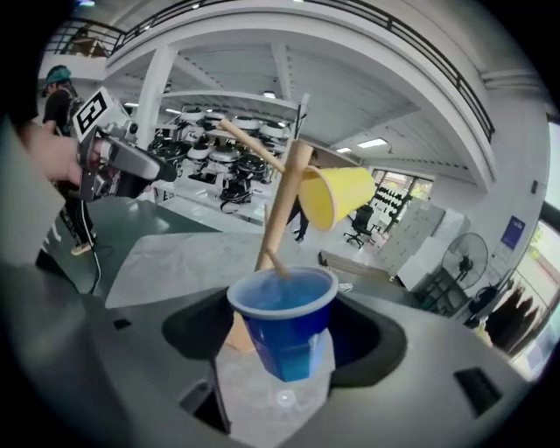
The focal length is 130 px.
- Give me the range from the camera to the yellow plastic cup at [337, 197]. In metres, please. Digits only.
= 0.108
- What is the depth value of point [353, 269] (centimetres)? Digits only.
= 207.4
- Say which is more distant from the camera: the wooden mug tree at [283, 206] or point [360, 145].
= point [360, 145]
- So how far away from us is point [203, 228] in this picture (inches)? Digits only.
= 60.0
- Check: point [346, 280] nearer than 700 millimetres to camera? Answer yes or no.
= No.
